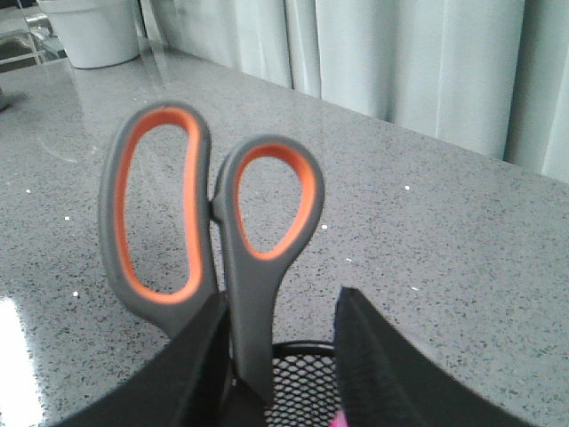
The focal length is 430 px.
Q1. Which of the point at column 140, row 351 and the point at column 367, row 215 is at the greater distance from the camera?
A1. The point at column 367, row 215

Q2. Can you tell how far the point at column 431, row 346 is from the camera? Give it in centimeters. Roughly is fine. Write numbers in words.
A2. Twenty-six centimetres

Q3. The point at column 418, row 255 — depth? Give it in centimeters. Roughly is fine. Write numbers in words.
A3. Thirty-three centimetres

